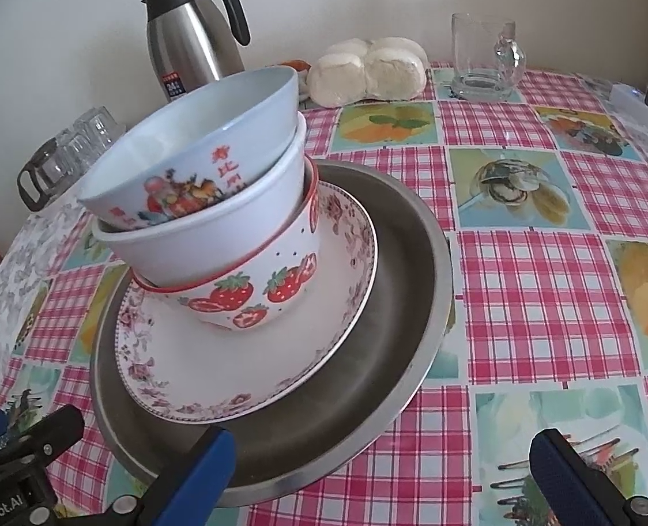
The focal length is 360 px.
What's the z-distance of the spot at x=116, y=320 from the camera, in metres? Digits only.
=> 0.216
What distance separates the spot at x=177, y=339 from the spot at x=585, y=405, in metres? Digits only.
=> 0.260
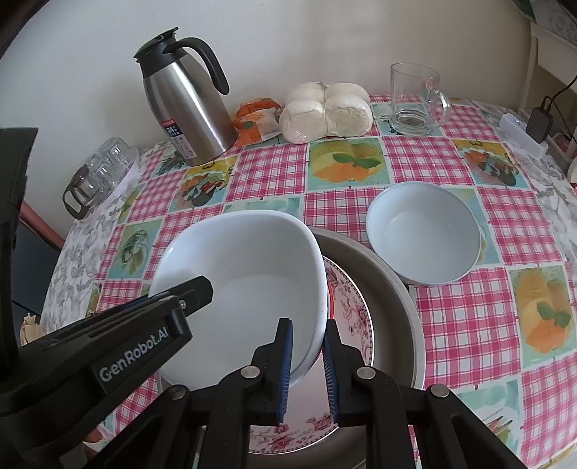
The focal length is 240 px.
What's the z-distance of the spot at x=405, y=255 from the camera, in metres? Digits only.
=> 0.216
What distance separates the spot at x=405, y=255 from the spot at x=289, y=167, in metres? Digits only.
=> 0.221
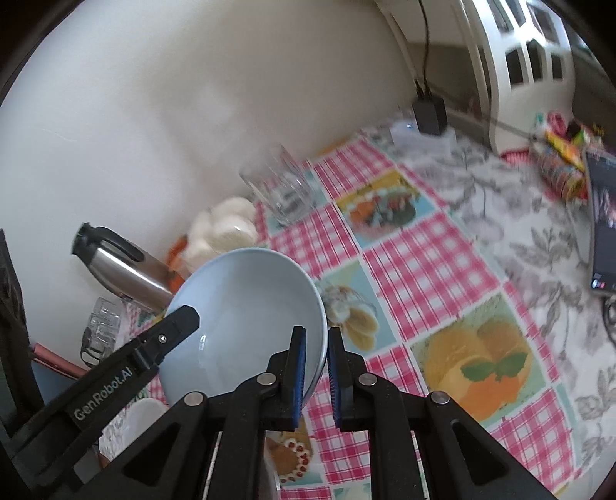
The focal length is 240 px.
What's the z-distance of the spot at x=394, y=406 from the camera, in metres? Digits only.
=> 0.061
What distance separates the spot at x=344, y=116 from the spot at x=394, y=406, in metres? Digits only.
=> 0.558
